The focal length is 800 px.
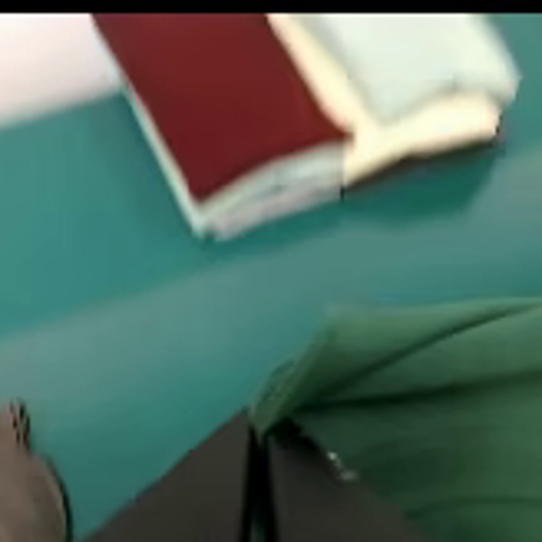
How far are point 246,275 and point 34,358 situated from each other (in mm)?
193

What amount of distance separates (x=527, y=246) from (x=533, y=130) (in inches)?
5.92

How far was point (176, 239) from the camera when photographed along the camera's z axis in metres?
0.729

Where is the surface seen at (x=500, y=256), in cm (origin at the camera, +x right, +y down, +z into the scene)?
(20.3, -1.3, 70.4)

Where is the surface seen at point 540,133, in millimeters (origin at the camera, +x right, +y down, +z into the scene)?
(267, -136, 793)

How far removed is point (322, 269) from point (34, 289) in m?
0.255

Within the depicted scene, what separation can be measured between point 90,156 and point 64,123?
6.1 centimetres

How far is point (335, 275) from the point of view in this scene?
69.9 centimetres

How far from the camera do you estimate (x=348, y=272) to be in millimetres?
701

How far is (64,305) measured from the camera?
69.1 cm

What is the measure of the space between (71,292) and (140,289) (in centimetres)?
6.1

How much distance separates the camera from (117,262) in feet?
2.350

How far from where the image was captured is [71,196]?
2.505ft

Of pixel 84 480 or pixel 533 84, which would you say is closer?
pixel 84 480

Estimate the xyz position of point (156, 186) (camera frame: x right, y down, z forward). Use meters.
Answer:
(-0.110, -0.081, 0.768)

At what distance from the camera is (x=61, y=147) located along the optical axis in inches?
31.68

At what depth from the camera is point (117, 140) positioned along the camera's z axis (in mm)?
807

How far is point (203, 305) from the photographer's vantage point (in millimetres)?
686

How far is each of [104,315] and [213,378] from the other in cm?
11.5
